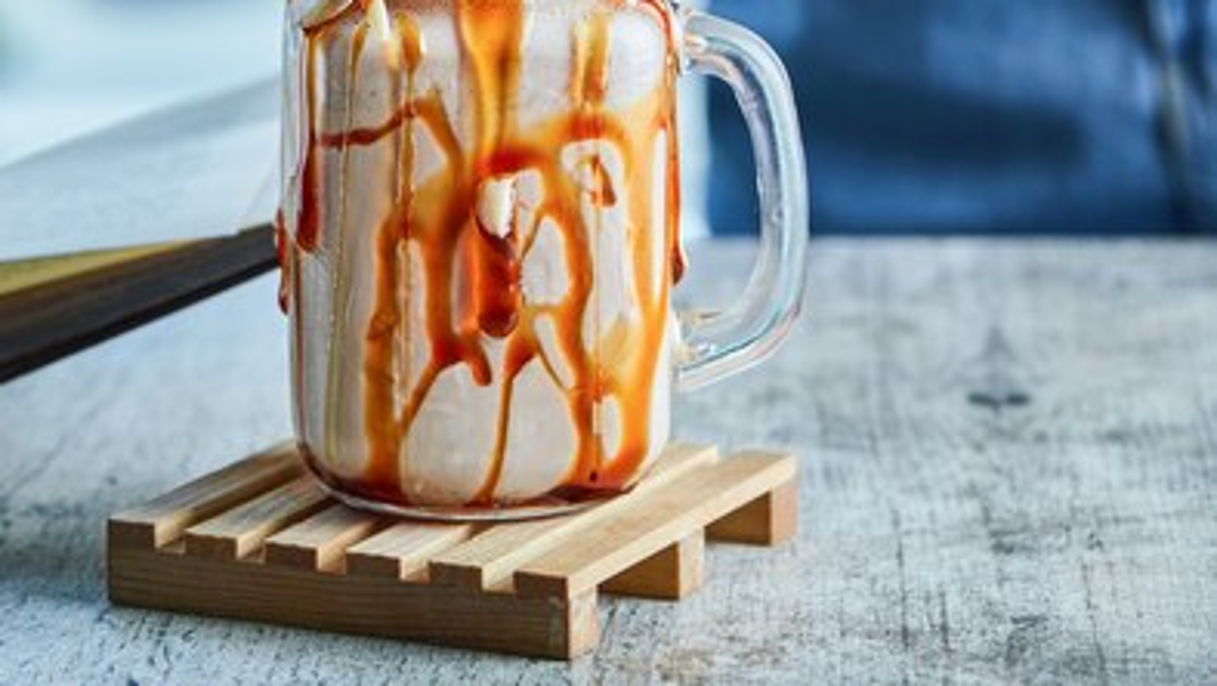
Question: The wooden slatted coaster located at (437, 563) and the surface at (891, 480): distance in millimetres? Roughly is fine.
Answer: ~178 millimetres

Question: How far away does the glass mason jar mug located at (508, 202) sit from the point where this was shot in millimetres? Roughly is fine.
Answer: ~944 millimetres

Question: Tell me how far into the scene the wooden slatted coaster located at (437, 563) sits, measured from the camera. [millimetres] Roughly is fine.
Answer: ~943 millimetres

